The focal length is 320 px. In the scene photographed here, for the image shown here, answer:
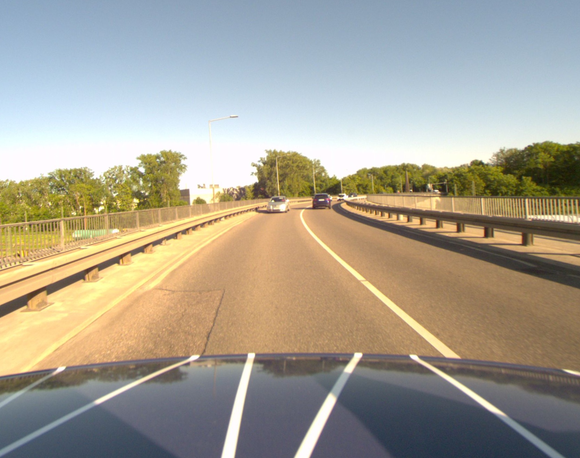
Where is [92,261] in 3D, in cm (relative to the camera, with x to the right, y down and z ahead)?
(-311, 51, 469)

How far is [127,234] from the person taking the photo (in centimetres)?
1225

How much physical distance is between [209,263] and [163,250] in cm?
213

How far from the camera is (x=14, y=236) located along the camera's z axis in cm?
655

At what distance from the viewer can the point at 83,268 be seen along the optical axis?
4.62 m

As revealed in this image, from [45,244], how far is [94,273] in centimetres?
435

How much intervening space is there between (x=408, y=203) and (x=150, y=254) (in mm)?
19134

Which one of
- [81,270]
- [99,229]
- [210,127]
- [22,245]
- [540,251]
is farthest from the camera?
[210,127]

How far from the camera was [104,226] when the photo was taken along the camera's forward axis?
34.6ft

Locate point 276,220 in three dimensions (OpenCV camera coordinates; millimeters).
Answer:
(-945, -522, 19552)

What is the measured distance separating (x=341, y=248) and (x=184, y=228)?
16.8 ft

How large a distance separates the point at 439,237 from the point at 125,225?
11499 mm

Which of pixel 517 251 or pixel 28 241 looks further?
pixel 517 251

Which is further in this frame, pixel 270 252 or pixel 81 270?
pixel 270 252

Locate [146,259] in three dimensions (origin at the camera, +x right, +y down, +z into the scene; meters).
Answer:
(-3.63, 0.77, 7.67)

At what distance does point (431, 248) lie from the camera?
9.66 m

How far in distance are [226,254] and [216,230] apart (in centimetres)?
561

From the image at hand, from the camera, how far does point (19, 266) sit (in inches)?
267

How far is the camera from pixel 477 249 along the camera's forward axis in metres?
8.91

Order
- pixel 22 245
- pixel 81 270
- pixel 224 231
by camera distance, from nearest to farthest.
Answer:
pixel 81 270, pixel 22 245, pixel 224 231

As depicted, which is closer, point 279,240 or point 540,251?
point 540,251

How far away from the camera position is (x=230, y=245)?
10.5 metres

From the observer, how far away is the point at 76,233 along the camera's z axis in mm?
8932
